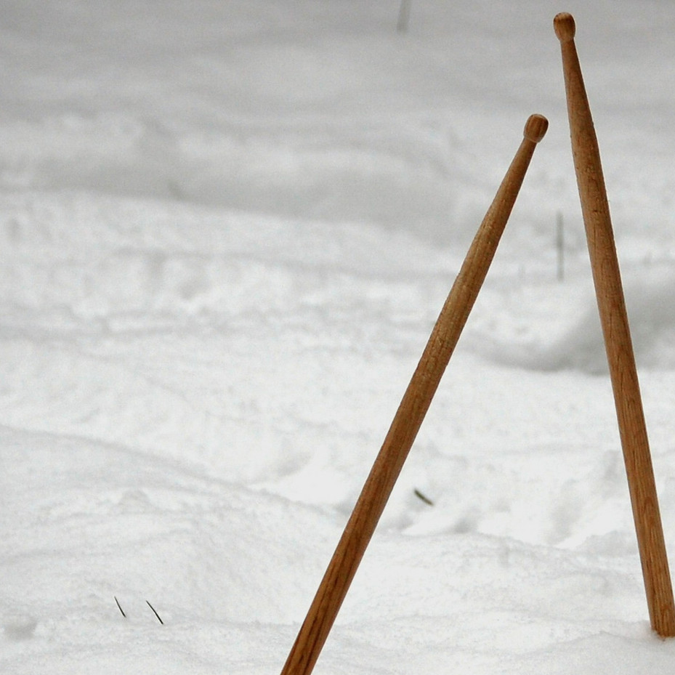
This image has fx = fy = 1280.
[request] I want to know how far the wooden drumstick seen at (617, 335) is from the camera.
[reply] ~29.1in
[request] I want to know how far the spot at pixel (435, 471) is from the camera.
[reply] ~43.9in
[request] I want to know how far the spot at pixel (178, 550) is from the camera.
[reply] ~38.2in
